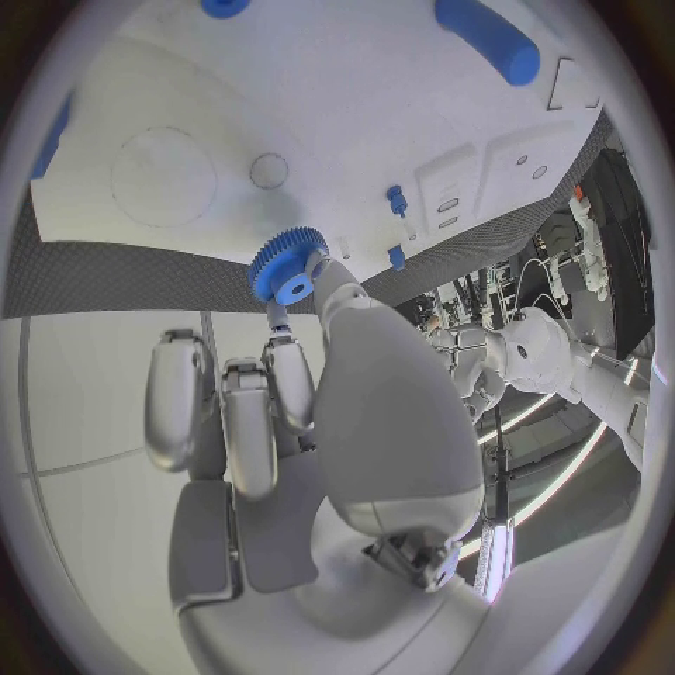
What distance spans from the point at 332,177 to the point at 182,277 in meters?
0.166

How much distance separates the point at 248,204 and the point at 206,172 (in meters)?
0.038

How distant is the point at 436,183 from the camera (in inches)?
5.10

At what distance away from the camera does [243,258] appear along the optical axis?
17.1 cm

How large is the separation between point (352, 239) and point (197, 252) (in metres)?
0.157

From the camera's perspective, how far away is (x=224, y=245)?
0.143m

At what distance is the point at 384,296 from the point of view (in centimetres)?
51.3

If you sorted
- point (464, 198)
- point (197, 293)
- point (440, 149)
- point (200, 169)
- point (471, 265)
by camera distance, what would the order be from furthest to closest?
point (471, 265) → point (197, 293) → point (464, 198) → point (440, 149) → point (200, 169)

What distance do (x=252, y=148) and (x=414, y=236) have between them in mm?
178

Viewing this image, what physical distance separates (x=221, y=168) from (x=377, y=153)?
0.324ft

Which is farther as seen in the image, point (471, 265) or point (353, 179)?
point (471, 265)

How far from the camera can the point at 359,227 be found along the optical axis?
183 mm

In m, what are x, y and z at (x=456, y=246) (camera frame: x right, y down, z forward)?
(0.237, -0.138, 0.299)

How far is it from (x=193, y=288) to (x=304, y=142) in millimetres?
182

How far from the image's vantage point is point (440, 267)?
40.4cm

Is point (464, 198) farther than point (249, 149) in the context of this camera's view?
Yes

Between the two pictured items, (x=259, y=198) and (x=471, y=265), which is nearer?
(x=259, y=198)

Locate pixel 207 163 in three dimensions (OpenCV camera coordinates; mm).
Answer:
(-68, -77, 74)

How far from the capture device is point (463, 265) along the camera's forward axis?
0.422 metres

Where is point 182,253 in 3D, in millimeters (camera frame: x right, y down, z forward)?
(-132, -60, 131)

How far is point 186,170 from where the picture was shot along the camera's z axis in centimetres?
7.1

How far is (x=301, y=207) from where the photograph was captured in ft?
0.442

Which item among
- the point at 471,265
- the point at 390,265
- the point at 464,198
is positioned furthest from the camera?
the point at 471,265
